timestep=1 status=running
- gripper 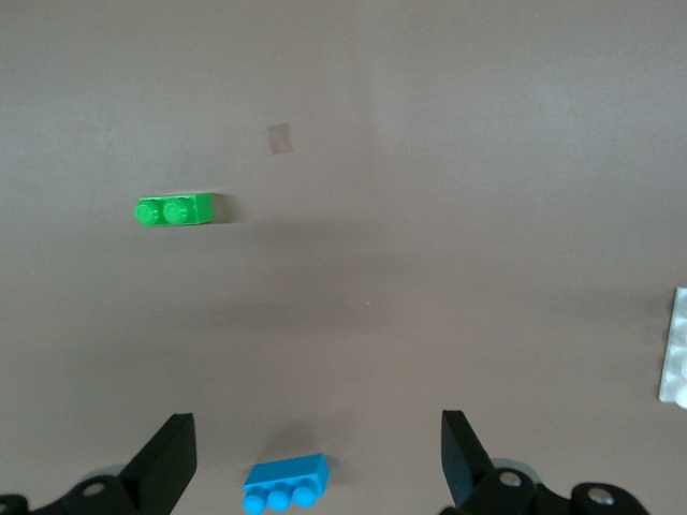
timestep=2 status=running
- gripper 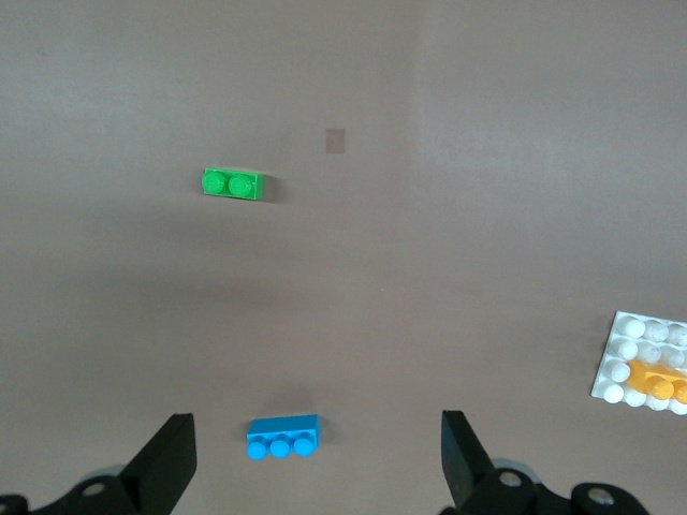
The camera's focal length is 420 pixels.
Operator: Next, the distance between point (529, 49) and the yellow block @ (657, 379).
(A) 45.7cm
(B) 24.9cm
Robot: (A) 45.7cm
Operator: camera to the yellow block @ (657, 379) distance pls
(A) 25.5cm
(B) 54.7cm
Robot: (B) 54.7cm
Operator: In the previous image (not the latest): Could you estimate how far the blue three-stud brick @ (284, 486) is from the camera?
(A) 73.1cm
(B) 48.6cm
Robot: (B) 48.6cm
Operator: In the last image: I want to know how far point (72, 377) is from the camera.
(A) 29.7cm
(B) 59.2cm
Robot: (B) 59.2cm
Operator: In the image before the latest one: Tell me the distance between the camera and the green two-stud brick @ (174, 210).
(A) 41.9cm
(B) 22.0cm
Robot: (A) 41.9cm
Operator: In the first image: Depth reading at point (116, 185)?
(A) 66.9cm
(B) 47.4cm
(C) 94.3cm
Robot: (B) 47.4cm
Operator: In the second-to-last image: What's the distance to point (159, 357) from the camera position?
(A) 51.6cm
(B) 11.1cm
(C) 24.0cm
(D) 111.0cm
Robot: (A) 51.6cm
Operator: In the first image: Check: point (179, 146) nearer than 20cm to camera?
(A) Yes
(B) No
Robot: (B) No
